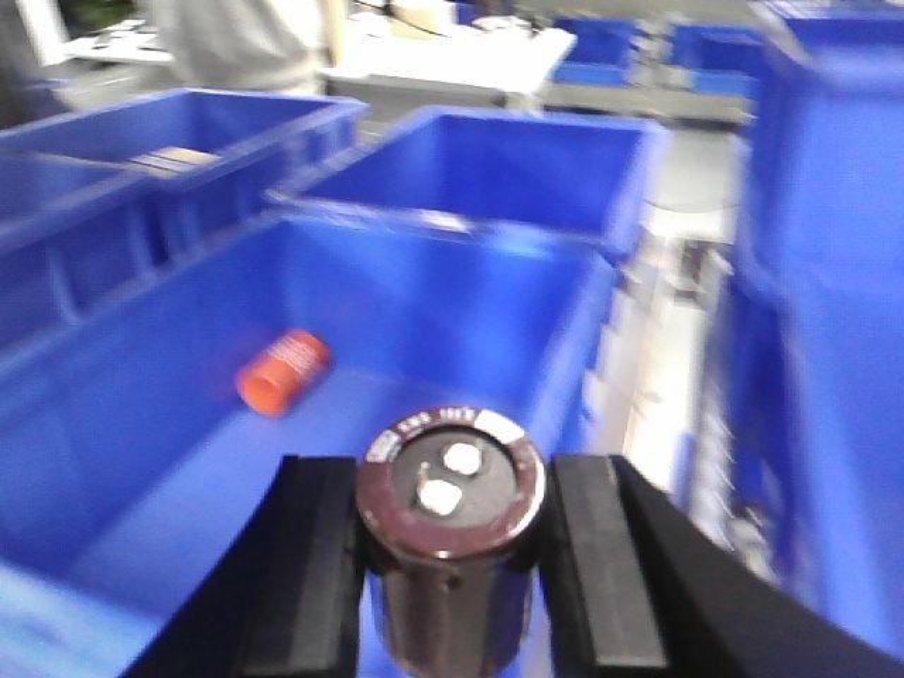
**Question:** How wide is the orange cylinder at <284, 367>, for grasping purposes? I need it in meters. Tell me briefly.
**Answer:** 0.052m or so.

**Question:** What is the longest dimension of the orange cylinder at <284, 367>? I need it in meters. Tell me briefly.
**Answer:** About 0.094m, I think.

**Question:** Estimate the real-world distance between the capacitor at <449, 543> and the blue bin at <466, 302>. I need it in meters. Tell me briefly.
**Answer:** 0.542m

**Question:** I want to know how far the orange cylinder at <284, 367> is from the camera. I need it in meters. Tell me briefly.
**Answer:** Depth: 0.627m.

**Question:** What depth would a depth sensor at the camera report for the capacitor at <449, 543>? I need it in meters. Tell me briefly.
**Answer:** Depth: 0.090m.

